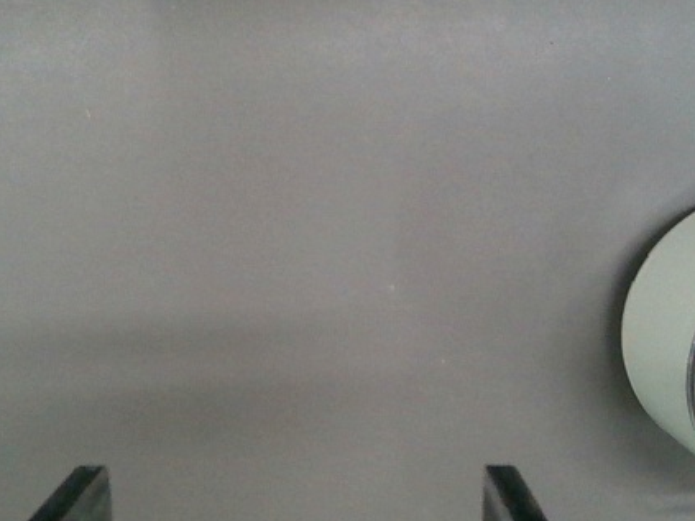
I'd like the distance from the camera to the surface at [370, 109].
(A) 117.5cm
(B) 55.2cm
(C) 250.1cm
B
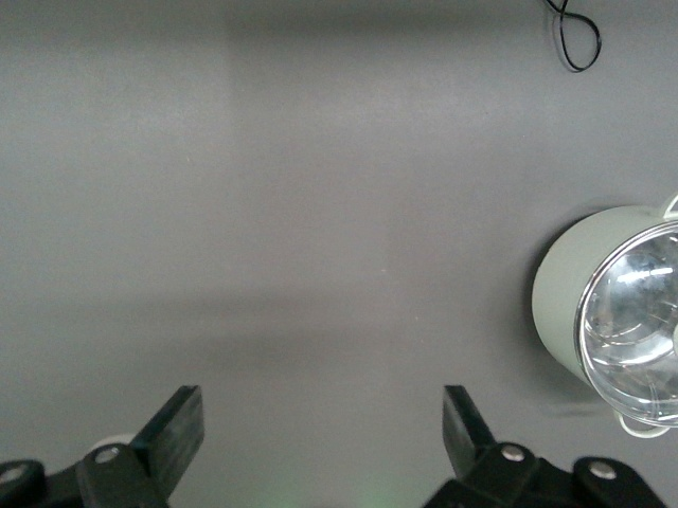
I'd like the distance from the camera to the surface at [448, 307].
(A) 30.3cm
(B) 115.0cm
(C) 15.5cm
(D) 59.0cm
D
